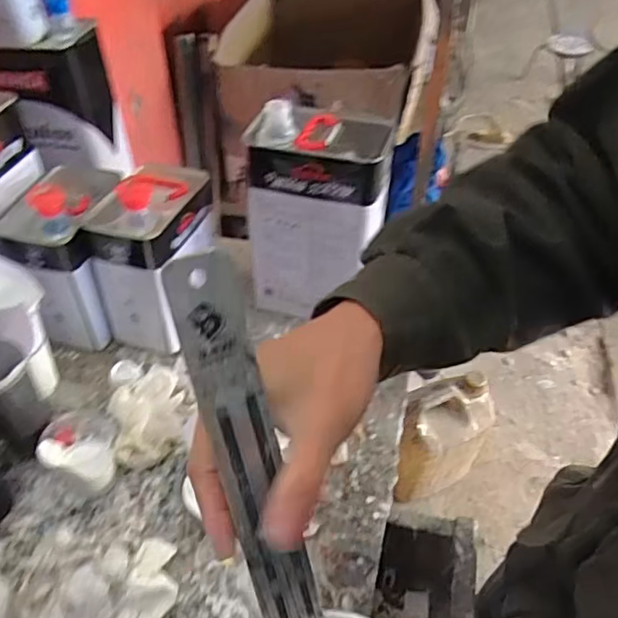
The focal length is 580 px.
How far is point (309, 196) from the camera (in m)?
0.70
